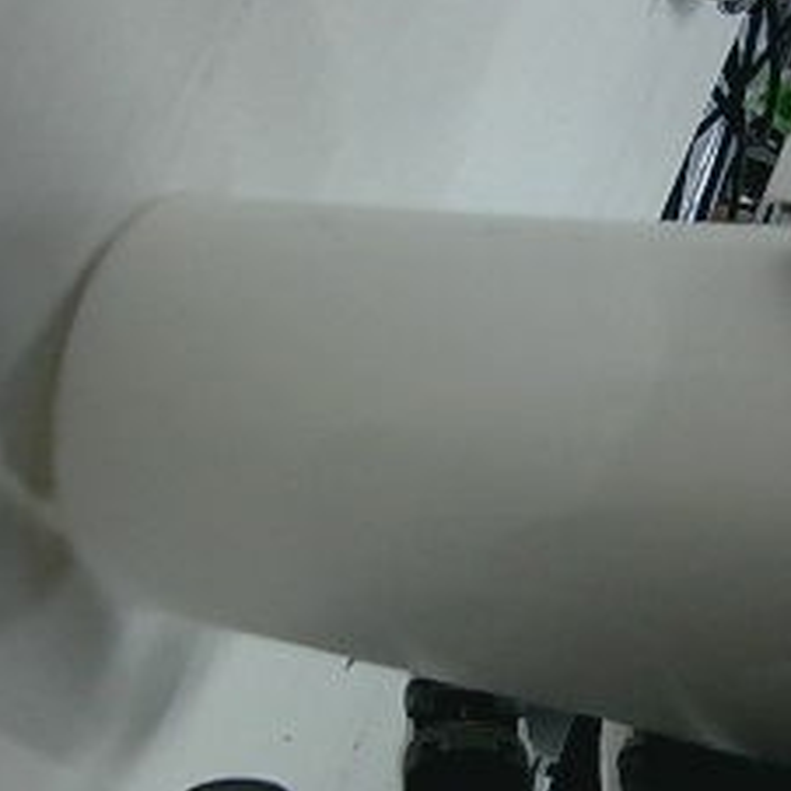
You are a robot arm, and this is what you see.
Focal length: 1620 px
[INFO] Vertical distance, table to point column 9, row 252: 0.00 meters
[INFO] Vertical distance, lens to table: 0.09 meters
